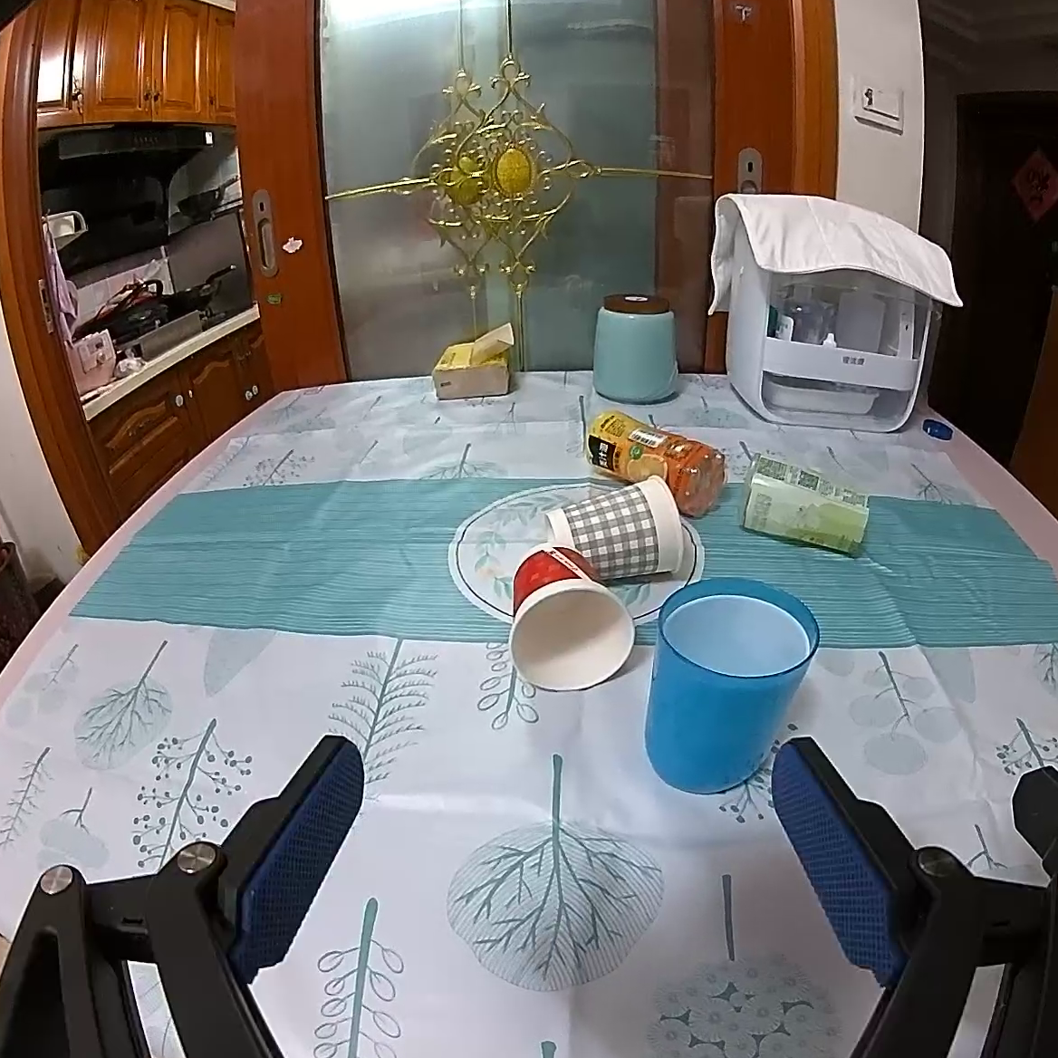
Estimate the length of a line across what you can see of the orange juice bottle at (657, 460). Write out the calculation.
True span: about 13.8 cm
Edges: (588, 426), (720, 491)
Span in pixels = sqrt((720 - 588)^2 + (491 - 426)^2) = 147 px
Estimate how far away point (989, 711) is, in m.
0.298
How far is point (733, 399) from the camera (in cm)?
73.0
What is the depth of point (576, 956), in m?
0.211
